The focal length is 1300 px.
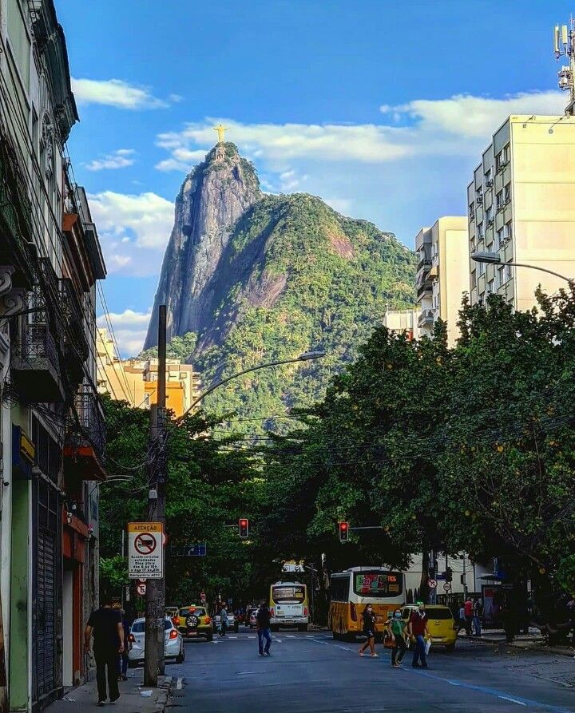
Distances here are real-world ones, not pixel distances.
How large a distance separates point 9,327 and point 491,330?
97.8 feet

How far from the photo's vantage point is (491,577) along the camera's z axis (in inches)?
2518

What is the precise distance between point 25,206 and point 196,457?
2112 inches

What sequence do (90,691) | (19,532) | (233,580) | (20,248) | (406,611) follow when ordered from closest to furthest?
(20,248) → (19,532) → (90,691) → (406,611) → (233,580)

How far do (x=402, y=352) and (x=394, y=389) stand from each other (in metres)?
1.84

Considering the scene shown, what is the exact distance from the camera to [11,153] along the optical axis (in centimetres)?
1532

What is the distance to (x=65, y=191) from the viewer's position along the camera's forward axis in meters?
28.7

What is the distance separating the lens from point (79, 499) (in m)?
31.9

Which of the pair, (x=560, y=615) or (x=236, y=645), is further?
(x=236, y=645)

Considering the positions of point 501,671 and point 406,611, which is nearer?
point 501,671

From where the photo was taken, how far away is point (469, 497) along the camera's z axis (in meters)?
40.8

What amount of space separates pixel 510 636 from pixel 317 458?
1500cm

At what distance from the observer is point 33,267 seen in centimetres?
1658

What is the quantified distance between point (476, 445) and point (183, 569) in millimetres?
26636

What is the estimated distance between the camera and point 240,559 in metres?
65.8

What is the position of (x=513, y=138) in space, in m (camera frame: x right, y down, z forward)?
(13.35, -12.86, 76.81)

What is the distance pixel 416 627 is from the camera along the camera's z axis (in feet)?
107

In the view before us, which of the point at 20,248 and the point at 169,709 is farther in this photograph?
the point at 169,709

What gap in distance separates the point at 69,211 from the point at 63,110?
10.7ft

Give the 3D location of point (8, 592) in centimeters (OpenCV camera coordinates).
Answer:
(-398, 336, 1856)

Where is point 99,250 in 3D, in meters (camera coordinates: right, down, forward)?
(-4.98, -2.81, 34.50)

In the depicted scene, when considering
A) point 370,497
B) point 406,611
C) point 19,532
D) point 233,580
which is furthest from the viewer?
point 233,580

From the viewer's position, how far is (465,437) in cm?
4100
